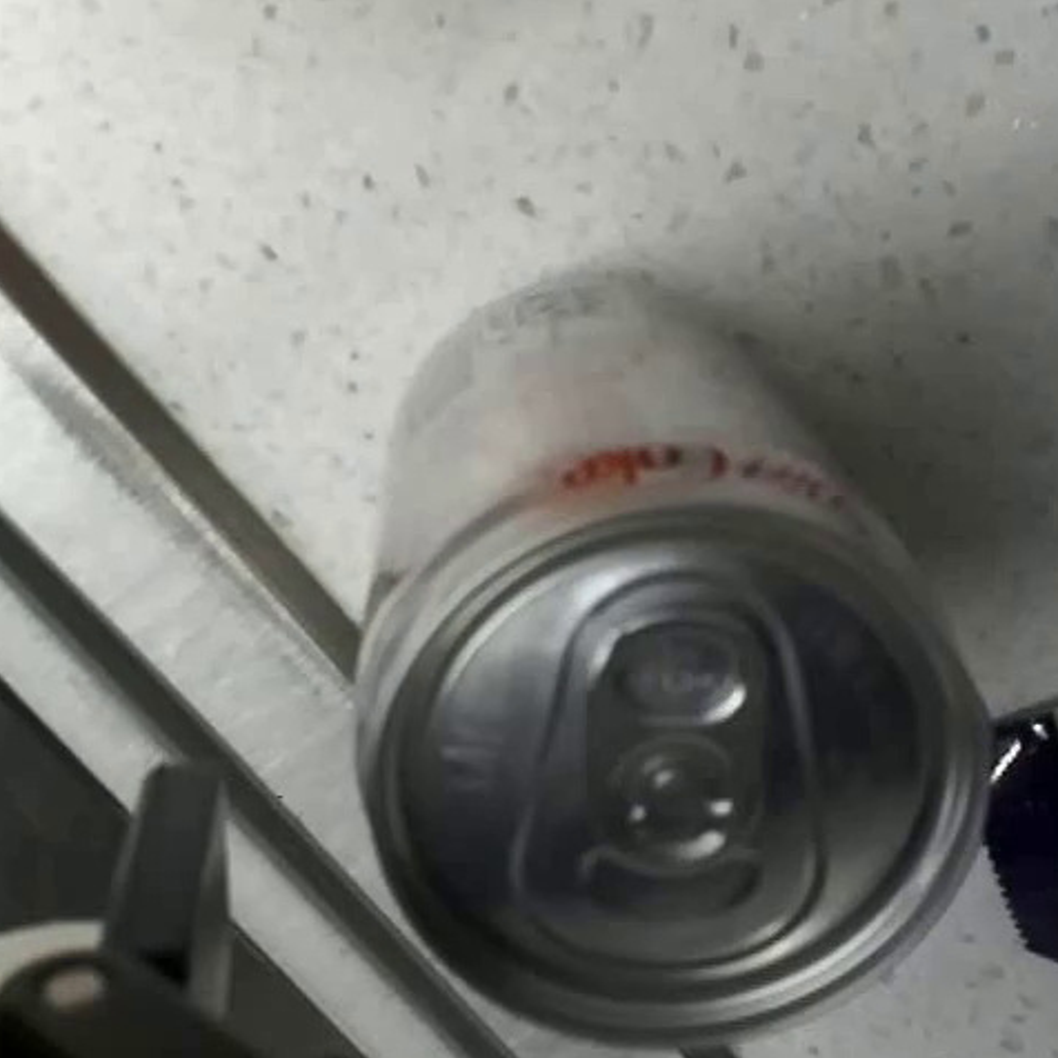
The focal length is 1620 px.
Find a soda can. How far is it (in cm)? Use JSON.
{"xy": [663, 692], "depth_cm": 13.9}
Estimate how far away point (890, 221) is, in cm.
22.5
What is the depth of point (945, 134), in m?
0.220
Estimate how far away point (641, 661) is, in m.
0.138
